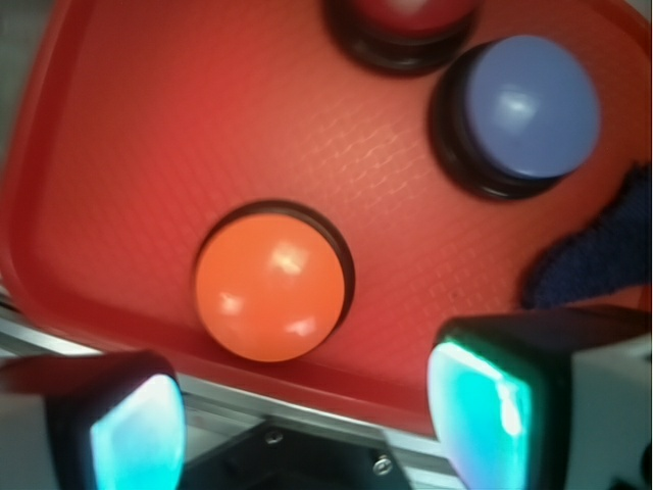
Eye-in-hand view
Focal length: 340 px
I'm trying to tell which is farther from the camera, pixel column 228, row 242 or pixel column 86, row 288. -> Pixel column 86, row 288
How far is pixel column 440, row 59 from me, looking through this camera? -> 18.1cm
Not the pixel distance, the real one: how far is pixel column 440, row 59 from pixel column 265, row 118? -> 10.3cm
